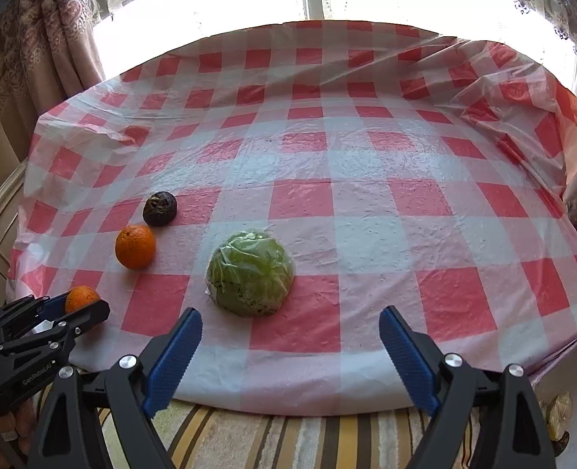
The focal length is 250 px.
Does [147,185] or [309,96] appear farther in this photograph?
[309,96]

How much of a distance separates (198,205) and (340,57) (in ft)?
1.448

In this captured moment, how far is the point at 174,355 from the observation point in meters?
0.079

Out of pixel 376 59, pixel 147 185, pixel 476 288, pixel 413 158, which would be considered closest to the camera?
pixel 476 288

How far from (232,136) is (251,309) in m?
0.281

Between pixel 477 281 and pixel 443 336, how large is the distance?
57 mm

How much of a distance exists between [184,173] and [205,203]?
82 mm

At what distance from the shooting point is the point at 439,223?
186 millimetres

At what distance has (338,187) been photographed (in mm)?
231

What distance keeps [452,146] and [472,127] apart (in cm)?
12.0

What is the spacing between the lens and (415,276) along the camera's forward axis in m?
0.158

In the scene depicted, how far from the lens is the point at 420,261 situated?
0.542 ft

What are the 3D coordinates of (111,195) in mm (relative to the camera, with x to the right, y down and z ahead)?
(-264, -61, 300)

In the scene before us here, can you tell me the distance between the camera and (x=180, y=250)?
0.204 meters

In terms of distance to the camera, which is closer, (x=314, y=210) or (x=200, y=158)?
(x=314, y=210)

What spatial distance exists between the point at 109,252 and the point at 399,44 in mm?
642

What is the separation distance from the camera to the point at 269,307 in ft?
0.499

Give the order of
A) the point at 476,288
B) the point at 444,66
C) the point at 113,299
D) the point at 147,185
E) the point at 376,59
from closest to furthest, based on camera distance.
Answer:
the point at 476,288 < the point at 113,299 < the point at 147,185 < the point at 444,66 < the point at 376,59

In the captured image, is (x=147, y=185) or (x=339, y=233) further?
(x=147, y=185)

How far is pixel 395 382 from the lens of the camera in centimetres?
11.2

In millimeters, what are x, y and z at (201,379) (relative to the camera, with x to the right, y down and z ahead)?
(-54, 89, 128)

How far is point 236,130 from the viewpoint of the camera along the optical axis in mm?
358

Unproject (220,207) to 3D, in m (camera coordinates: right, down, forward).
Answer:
(-0.066, -0.026, 0.235)
